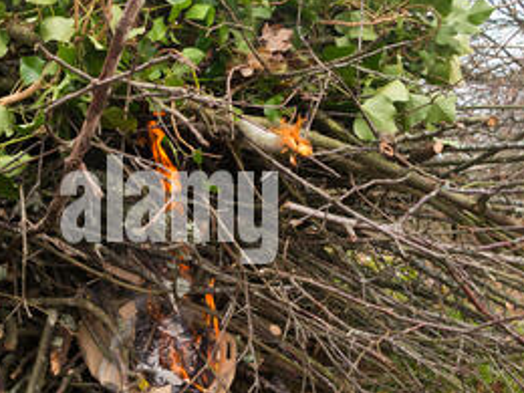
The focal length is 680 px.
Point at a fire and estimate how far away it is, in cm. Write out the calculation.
Position in the image: (172, 341)
Opposite edges: (158, 113), (198, 389)
Apparent size = sqrt((198 - 158)^2 + (389 - 113)^2) = 279 px
True size: about 50.3 cm
Depth = focal length * true size / apparent size = 680 * 50.3 / 279 = 122.6 cm
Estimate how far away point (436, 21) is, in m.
1.108
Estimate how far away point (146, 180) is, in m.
1.081
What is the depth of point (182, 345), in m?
1.240
